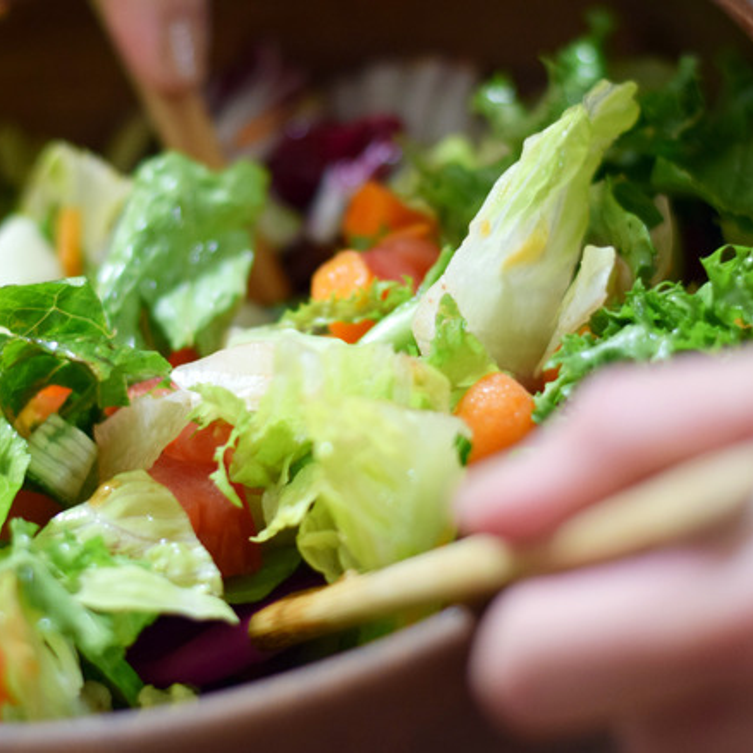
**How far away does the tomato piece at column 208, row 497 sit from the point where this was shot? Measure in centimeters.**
35.0 centimeters.

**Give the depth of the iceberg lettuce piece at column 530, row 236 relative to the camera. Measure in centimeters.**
35.9 centimeters.

